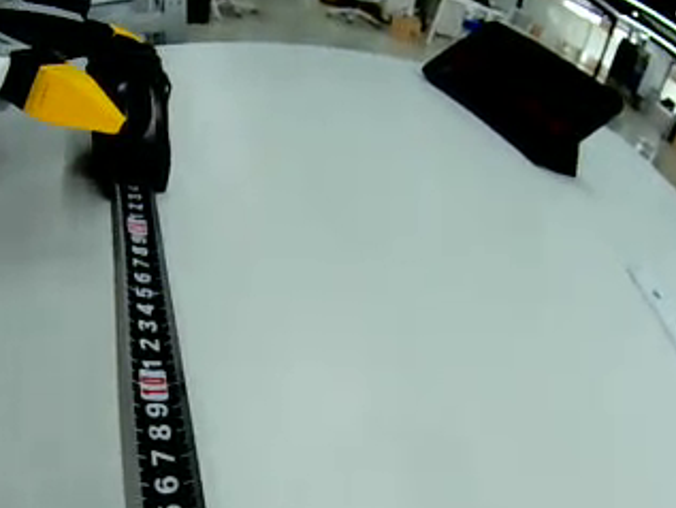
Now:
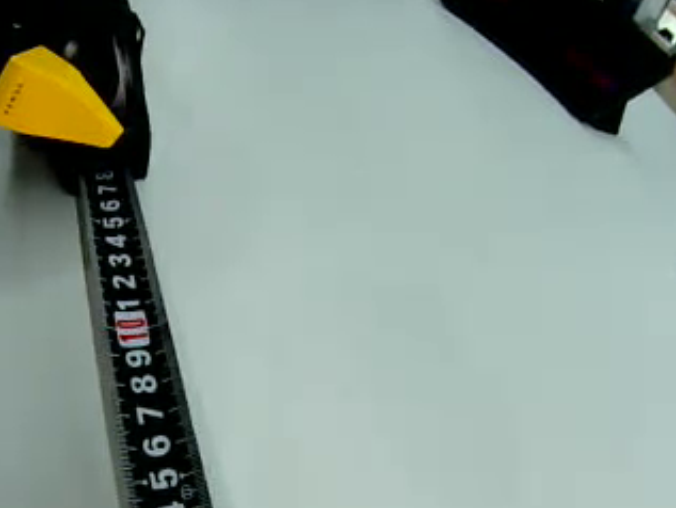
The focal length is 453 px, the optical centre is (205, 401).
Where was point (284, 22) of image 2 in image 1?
[287, 92]
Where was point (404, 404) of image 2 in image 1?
[354, 344]
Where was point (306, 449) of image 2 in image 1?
[272, 366]
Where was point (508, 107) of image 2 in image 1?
[472, 157]
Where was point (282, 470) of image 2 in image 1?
[253, 379]
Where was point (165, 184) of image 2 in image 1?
[181, 198]
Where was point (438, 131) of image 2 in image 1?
[402, 172]
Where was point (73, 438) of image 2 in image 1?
[93, 349]
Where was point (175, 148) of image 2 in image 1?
[191, 176]
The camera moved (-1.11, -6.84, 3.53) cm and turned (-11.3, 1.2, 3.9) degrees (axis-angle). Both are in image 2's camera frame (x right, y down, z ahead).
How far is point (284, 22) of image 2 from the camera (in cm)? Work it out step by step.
In image 1: (287, 92)
Lens distortion: too large to triangulate
Estimated depth ≈ 23.9 cm
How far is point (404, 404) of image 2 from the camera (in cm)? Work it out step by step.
In image 1: (354, 344)
Lens distortion: too large to triangulate
Estimated depth ≈ 15.0 cm
